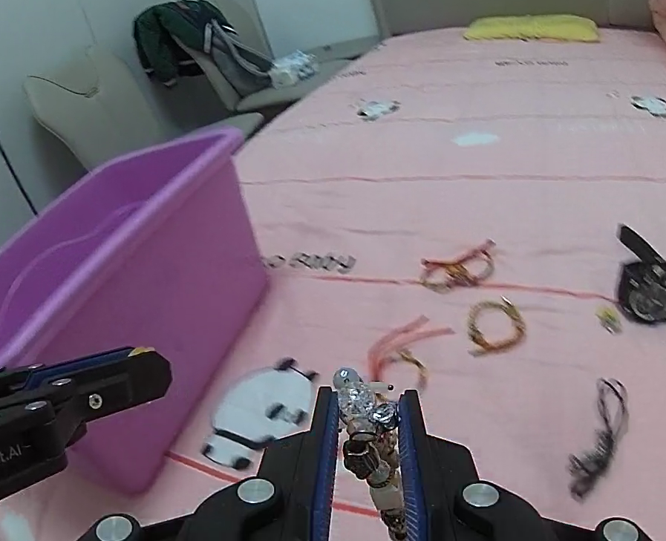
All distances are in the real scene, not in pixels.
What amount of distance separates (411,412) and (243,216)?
1.321ft

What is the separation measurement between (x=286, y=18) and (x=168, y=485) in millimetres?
2288

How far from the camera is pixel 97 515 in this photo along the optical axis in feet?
1.090

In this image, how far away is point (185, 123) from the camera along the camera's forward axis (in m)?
1.760

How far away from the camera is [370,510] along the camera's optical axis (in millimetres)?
280

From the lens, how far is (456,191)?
1.976ft

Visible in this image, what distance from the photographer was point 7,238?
1134 mm

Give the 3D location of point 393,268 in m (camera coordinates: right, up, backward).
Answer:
(0.066, 0.003, -0.497)

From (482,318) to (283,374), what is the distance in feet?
0.621

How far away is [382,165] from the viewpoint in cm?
72.8

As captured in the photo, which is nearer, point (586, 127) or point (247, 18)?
point (586, 127)

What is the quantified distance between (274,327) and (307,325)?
0.122ft

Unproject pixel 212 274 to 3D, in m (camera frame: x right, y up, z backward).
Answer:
(-0.116, -0.003, -0.429)

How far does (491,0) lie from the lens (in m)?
1.455

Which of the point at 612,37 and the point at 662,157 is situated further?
the point at 612,37

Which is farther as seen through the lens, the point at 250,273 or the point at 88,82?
the point at 88,82

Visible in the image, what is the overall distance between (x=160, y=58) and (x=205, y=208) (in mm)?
1373

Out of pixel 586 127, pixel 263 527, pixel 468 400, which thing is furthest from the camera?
pixel 586 127

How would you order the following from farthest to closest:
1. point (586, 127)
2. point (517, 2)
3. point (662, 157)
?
point (517, 2) → point (586, 127) → point (662, 157)

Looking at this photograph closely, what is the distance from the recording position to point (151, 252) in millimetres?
344

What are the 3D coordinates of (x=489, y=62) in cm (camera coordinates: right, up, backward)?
(42.9, 59.5, -114.0)

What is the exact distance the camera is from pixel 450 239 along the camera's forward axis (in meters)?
0.514

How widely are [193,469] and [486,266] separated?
347 millimetres
